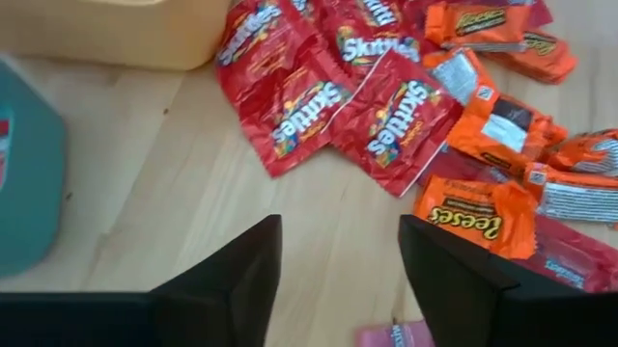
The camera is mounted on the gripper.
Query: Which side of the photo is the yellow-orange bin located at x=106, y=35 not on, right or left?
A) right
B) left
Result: A) right
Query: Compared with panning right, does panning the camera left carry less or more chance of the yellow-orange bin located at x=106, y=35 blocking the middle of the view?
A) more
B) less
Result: A) more
